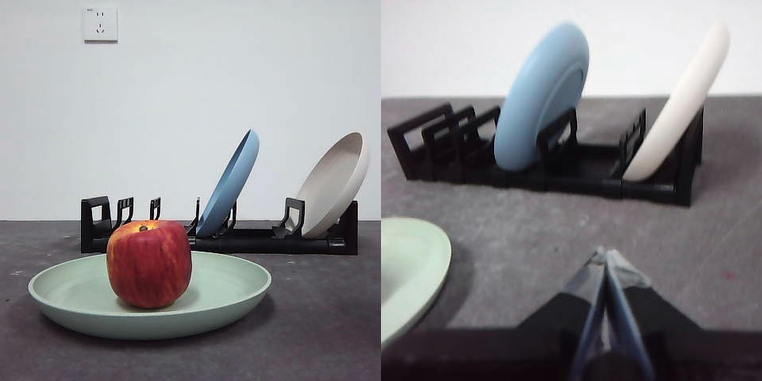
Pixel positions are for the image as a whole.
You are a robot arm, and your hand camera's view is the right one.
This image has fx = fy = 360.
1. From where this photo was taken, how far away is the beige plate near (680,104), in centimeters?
Roughly 31.8 cm.
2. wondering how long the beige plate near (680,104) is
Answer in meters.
Roughly 0.165 m.
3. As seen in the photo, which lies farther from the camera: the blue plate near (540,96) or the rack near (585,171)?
The rack.
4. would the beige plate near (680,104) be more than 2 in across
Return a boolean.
False
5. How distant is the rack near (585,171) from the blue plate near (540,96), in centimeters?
Roughly 14.2 cm.
